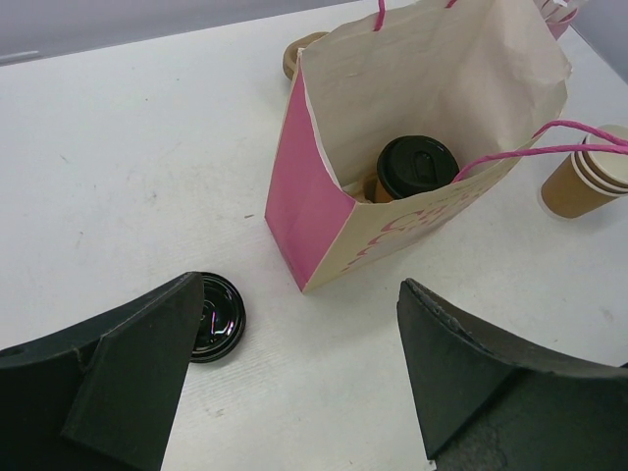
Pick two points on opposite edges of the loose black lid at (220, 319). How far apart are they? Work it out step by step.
Physical span ~ 8.2 cm
Edges: (216, 359), (225, 279)
Span in pixels = sqrt((225 - 216)**2 + (359 - 279)**2) = 81 px
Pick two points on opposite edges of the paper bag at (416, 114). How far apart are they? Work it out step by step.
Physical span ~ 25.9 cm
Edges: (270, 187), (557, 44)
Span in pixels = sqrt((557 - 270)**2 + (187 - 44)**2) = 321 px
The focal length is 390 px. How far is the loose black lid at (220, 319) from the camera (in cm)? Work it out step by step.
Depth = focal length * physical span / span in pixels = 390 * 8.2 / 81 = 39.5 cm
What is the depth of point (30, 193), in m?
0.478
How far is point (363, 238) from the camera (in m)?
0.290
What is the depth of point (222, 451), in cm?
38.4
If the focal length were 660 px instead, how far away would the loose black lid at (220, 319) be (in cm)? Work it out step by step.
Depth = focal length * physical span / span in pixels = 660 * 8.2 / 81 = 66.8 cm
